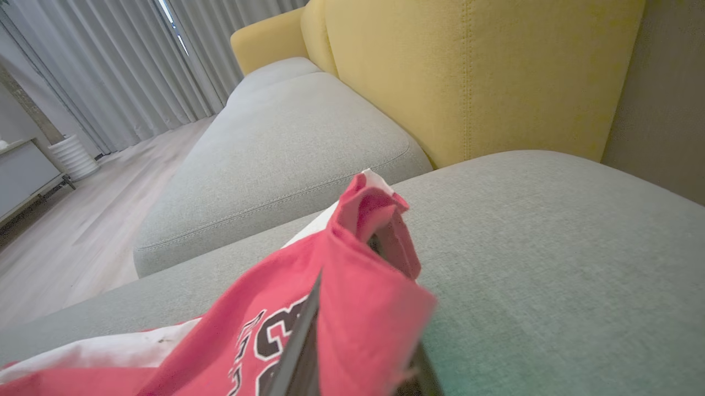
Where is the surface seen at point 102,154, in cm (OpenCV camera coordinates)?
(-284.9, -75.1, 299.0)

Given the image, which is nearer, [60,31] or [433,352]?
[433,352]

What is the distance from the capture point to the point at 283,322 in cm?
9.9

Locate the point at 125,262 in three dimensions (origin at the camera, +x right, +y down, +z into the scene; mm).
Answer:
(-904, 169, 1059)

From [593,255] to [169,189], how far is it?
645 millimetres

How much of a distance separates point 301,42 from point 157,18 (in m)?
1.614

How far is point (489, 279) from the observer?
18.1 cm

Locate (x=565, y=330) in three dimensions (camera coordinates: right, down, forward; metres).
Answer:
(0.117, 0.060, 0.145)

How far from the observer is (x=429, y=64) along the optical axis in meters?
0.403

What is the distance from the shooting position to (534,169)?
28.7cm

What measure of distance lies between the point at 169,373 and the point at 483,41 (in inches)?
17.31

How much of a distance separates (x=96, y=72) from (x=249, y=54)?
71.26 inches

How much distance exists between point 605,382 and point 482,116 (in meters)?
0.360

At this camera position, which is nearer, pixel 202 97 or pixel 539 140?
pixel 539 140

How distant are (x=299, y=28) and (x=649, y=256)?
2.537 meters

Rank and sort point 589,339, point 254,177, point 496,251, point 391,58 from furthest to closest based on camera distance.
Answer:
point 391,58
point 254,177
point 496,251
point 589,339

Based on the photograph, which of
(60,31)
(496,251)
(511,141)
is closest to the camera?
(496,251)

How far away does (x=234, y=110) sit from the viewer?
37.55 inches

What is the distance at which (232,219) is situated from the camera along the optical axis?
43.8cm

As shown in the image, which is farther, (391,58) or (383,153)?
(391,58)

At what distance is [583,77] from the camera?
37.4 centimetres

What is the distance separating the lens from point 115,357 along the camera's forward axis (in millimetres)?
142

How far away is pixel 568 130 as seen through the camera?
42.1cm
